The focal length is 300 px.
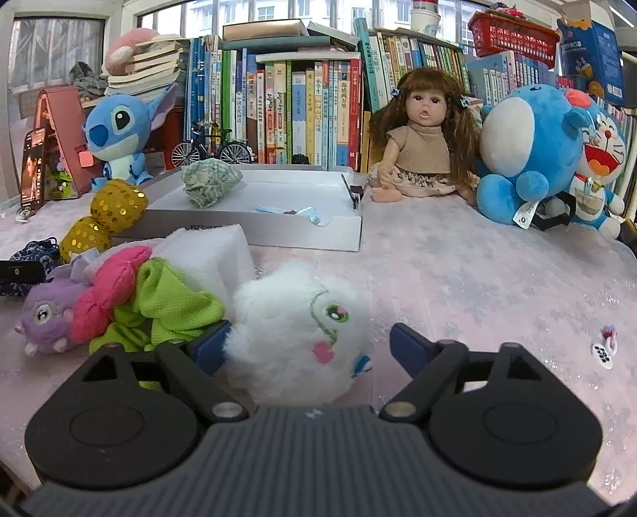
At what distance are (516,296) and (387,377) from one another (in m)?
0.156

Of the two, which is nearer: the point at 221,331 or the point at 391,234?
the point at 221,331

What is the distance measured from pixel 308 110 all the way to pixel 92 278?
514mm

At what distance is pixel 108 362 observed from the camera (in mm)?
70

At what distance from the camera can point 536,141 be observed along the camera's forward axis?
0.288m

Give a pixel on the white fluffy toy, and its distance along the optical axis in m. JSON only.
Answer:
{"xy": [299, 330], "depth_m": 0.121}

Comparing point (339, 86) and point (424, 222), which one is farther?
point (339, 86)

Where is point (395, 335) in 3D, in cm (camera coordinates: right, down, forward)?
(3.4, 3.5, 11.9)

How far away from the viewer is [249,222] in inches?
10.60

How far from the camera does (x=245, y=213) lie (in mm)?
265

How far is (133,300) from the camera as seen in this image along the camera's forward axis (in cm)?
12.9

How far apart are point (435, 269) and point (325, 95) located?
0.429 m

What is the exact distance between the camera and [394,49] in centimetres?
48.3

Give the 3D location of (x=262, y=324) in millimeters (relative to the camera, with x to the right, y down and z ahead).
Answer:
(-22, 30, 122)

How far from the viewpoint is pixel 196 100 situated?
0.508 metres

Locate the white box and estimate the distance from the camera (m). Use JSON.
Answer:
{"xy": [302, 235], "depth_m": 0.272}

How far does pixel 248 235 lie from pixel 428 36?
21.42 inches

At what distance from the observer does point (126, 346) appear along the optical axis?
5.03 inches

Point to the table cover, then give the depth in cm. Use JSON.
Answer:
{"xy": [477, 271], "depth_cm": 25.5}

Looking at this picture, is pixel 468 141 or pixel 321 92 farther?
pixel 321 92
